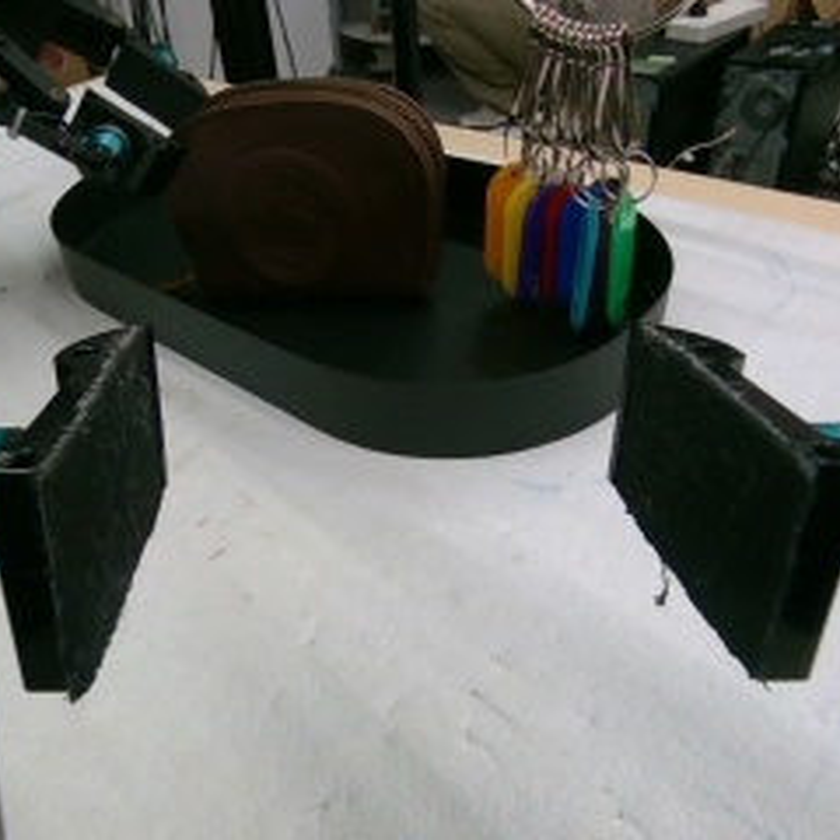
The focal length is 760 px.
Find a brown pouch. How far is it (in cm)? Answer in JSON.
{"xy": [306, 187], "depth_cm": 28.5}
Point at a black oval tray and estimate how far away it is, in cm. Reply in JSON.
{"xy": [481, 358], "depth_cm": 27.7}
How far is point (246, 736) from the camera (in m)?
0.18
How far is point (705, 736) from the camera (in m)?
0.16
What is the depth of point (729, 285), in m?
0.30
